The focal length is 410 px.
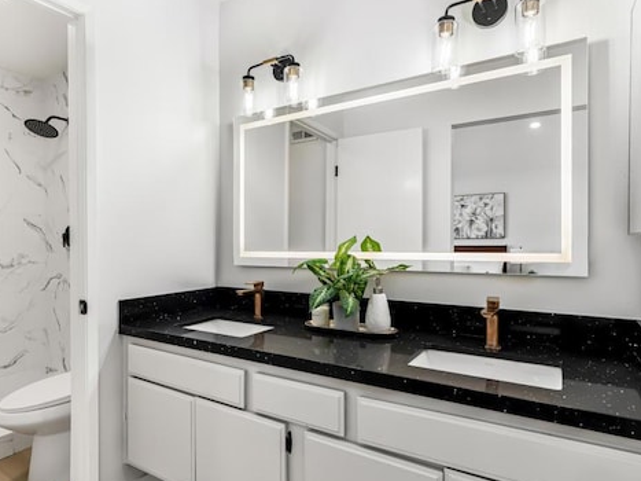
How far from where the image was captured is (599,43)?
1.35m

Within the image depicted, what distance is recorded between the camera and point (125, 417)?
178 cm

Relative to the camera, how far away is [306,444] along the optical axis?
49.6 inches

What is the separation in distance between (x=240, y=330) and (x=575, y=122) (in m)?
1.54

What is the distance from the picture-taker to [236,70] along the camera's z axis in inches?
87.4

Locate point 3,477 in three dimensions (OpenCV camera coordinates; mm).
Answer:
(-1585, 1185, 2049)

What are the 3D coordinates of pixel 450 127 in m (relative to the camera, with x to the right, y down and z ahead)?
(0.50, -0.44, 1.59)

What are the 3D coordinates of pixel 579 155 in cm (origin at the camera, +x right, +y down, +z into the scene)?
(85, -28, 136)

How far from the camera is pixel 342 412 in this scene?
1.19 m

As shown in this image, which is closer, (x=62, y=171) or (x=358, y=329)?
(x=358, y=329)

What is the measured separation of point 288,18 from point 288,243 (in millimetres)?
1111

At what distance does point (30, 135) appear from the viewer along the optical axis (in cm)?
301

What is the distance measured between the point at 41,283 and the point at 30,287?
75 mm

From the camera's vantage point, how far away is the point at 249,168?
2.17m

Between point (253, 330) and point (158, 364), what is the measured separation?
410mm

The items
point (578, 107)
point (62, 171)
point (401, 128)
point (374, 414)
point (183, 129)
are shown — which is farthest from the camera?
point (62, 171)

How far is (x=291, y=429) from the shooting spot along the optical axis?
4.31ft

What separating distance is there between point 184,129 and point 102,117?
442 mm

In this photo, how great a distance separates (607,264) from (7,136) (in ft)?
11.7

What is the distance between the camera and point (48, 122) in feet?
9.57

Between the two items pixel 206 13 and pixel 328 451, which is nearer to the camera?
pixel 328 451

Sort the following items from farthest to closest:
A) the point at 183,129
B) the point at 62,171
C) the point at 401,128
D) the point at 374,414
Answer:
the point at 62,171, the point at 183,129, the point at 401,128, the point at 374,414

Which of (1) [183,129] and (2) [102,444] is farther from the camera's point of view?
(1) [183,129]
